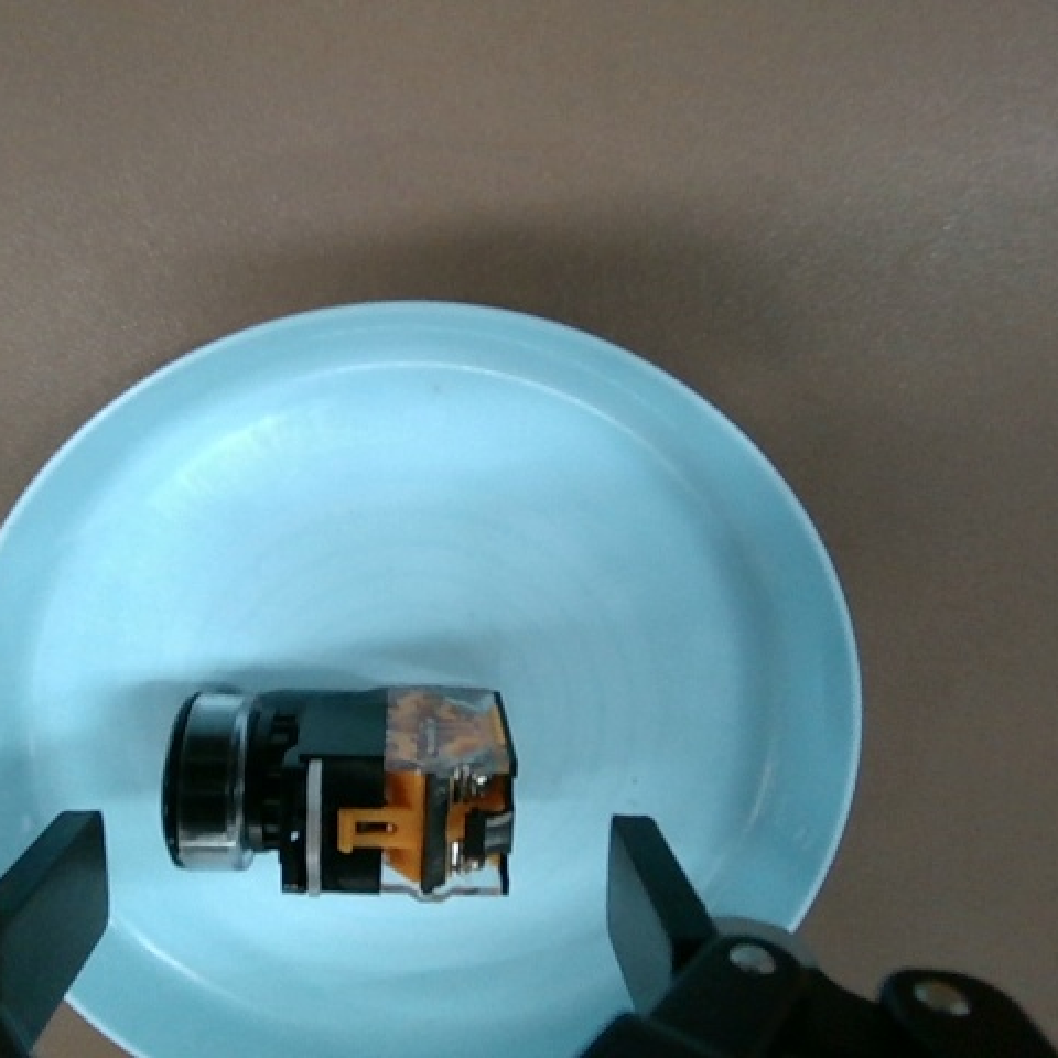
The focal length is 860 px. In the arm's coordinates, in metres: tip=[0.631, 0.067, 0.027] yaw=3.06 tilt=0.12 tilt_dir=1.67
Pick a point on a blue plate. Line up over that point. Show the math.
Blue plate: pixel (415, 490)
Where the gripper would land: (356, 861)
Gap right in the picture ≈ 0.013 m
Gap up in the picture ≈ 0.068 m
Picture right, in the arm's axes = (cos(yaw), sin(yaw)) = (cos(3.06), sin(3.06)) = (-0.997, 0.082)
Picture up, in the arm's axes = (-sin(yaw), cos(yaw)) = (-0.082, -0.997)
Move = gap right × picture right + gap up × picture up = 0.013 × (-0.997, 0.082) + 0.068 × (-0.082, -0.997) = (-0.019, -0.067) m
New position = tip + move = (0.631, 0.067) + (-0.019, -0.067) = (0.612, 0.000) m
Distance to move = √((-0.019)² + (-0.067)²) = 0.070 m
Lined up to begin with (within 0.02 m)? 0.070 ≥ 0.02, so no
